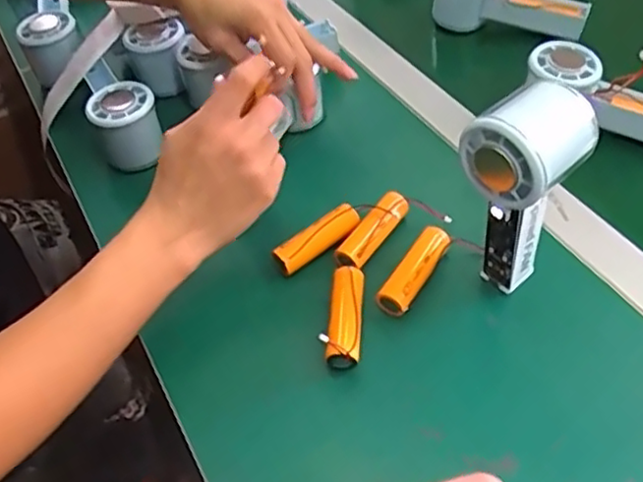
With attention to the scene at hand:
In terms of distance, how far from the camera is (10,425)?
1.255ft

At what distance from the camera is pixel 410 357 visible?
1.472 ft

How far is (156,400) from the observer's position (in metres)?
0.611

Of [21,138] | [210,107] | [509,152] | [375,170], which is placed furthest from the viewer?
[21,138]

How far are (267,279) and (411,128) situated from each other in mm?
228

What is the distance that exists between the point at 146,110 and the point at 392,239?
23.4 cm

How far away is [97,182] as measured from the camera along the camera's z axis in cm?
62.3

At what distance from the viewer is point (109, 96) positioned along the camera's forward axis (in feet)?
1.858

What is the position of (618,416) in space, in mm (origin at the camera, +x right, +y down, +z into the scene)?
(181, 107, 404)

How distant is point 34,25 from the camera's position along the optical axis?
651 mm

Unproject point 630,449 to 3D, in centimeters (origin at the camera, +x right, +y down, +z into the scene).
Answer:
(18.2, 12.2, 39.0)

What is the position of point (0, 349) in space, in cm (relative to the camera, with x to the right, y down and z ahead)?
(-19.0, 6.4, 39.2)

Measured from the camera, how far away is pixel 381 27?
139.6 centimetres

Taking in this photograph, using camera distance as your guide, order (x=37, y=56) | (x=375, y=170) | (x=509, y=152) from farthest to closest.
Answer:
(x=37, y=56) → (x=375, y=170) → (x=509, y=152)

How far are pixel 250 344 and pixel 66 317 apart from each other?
4.93 inches

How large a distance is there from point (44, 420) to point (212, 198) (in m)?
0.170

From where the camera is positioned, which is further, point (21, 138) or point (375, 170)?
point (21, 138)

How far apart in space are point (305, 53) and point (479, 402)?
300 mm

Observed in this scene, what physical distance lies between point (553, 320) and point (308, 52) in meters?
0.280

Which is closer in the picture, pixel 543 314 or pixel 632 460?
pixel 632 460

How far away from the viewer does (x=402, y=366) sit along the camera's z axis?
44.4 cm

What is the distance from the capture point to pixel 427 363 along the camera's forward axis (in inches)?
17.49

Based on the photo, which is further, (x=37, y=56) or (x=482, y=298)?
(x=37, y=56)
